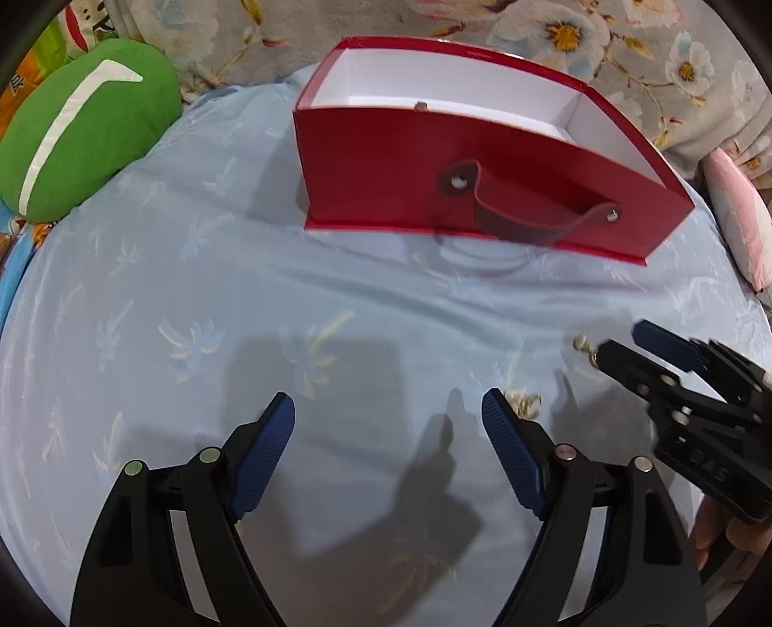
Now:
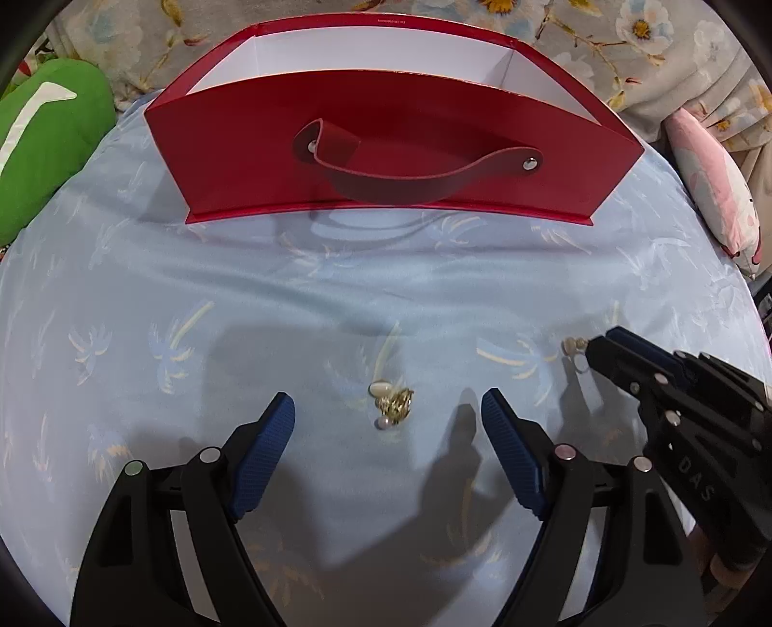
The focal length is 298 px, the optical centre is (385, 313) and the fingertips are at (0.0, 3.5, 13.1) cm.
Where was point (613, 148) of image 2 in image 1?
[672, 207]
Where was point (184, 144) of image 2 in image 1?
[330, 153]
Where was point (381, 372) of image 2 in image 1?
[512, 382]
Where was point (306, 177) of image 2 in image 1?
[437, 205]
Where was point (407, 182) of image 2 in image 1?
[537, 228]
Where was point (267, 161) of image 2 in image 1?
[408, 186]
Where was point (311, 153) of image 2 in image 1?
[454, 187]
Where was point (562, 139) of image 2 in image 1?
[638, 199]
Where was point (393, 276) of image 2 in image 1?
[515, 303]
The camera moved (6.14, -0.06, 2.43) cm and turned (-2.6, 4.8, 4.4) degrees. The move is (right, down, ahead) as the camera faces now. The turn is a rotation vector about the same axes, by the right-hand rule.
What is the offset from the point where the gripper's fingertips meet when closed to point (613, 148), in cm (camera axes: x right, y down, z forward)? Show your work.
In image 1: (672, 207)
Lens distortion: too large to triangulate
Depth by eye ~ 13.4 cm
Right of the camera ~ 15.5 cm
Down from the camera ~ -11.2 cm
From the fingertips = (right, down, depth) - fingertips = (15.5, -11.2, 13.4) - (0.0, 3.5, 13.1) = (15.5, -14.7, 0.3) cm
If I closed now, would that point be between the fingertips? no
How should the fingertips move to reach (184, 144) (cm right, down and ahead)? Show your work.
In image 1: (330, 153)
Lens distortion: too large to triangulate
Depth by eye ~ 11.7 cm
Right of the camera ~ -11.2 cm
Down from the camera ~ -9.4 cm
From the fingertips = (right, down, depth) - fingertips = (-11.2, -9.4, 11.7) - (0.0, 3.5, 13.1) = (-11.2, -12.9, -1.4) cm
If I closed now, would that point be between the fingertips? no
